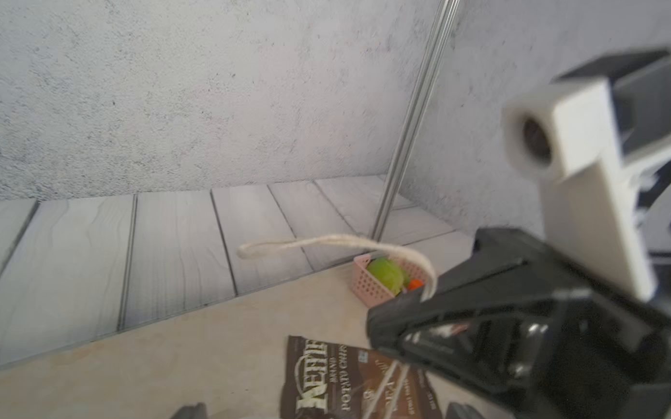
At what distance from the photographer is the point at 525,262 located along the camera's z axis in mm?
153

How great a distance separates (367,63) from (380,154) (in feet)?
0.757

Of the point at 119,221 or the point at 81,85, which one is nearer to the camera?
the point at 81,85

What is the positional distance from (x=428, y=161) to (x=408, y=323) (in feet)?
2.623

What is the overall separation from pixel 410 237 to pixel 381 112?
317mm

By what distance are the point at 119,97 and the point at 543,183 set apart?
1.690 feet

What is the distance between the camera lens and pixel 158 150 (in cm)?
51.3

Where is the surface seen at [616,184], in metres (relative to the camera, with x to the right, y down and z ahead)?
(0.097, -0.008, 0.119)

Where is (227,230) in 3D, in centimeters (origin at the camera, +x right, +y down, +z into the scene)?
(-22.1, 4.2, 64.6)

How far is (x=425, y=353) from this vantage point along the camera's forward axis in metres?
0.151

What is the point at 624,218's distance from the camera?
12.3 centimetres

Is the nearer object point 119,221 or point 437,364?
point 437,364

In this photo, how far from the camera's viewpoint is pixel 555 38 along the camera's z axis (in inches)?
26.70

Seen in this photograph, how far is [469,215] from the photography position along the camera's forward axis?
0.831 m

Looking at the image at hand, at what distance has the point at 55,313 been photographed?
1.492 ft

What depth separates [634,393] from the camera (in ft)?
0.396

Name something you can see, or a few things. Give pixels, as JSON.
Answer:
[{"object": "brown chip packet", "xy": [322, 389]}]

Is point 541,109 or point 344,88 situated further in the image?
point 344,88
